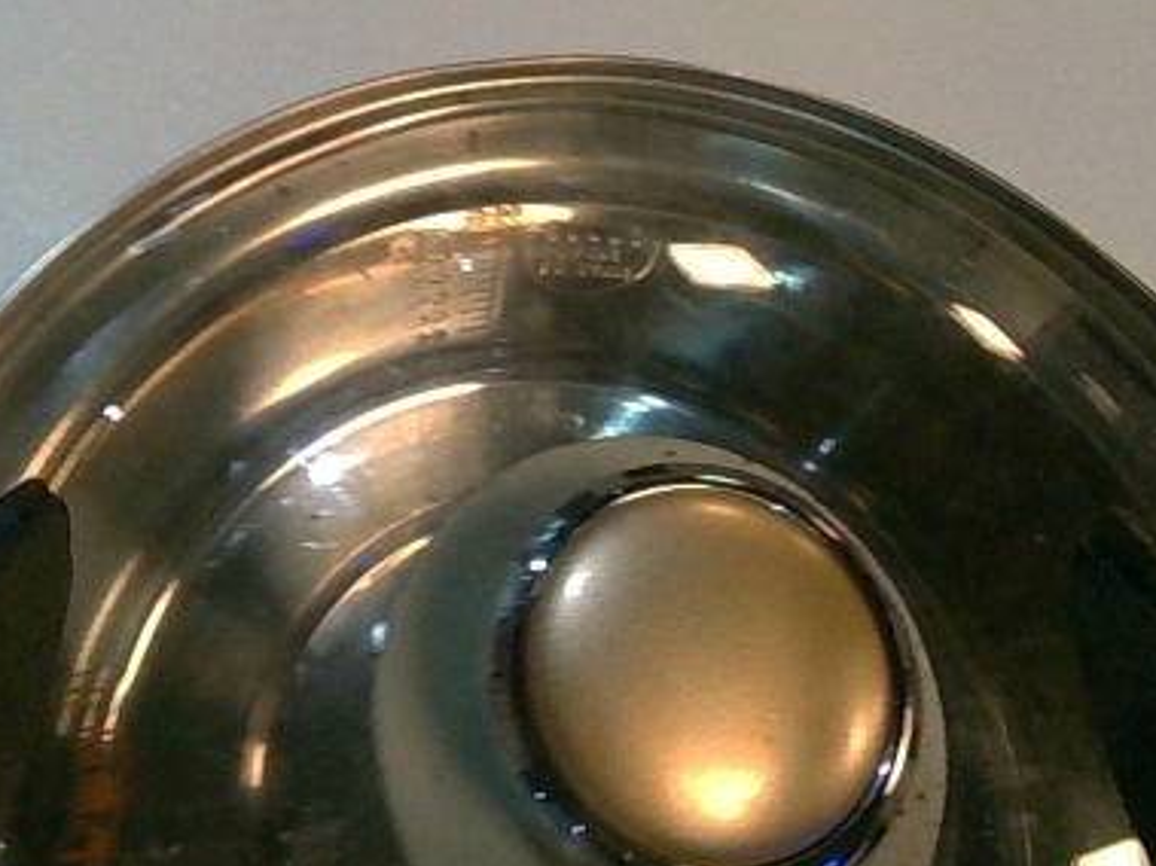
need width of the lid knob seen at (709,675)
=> 3.9 cm
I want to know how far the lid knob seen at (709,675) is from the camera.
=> 12.6 cm
